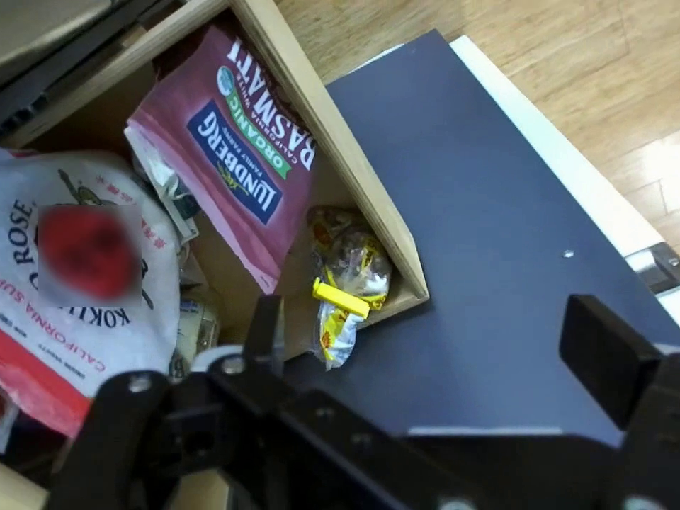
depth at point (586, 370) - 15cm
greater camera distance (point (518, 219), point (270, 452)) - point (518, 219)
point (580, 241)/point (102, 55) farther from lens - point (580, 241)
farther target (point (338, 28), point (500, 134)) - point (338, 28)
